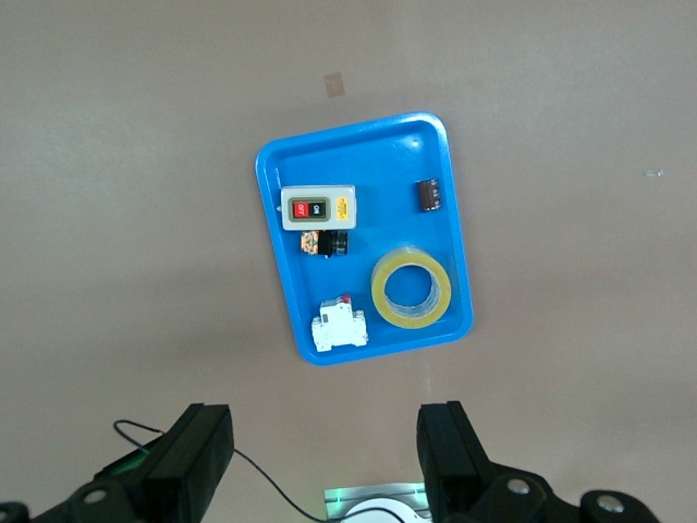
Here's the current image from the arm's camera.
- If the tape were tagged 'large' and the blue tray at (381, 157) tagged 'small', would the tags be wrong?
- Yes
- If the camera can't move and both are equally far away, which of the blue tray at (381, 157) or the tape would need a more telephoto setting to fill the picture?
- The tape
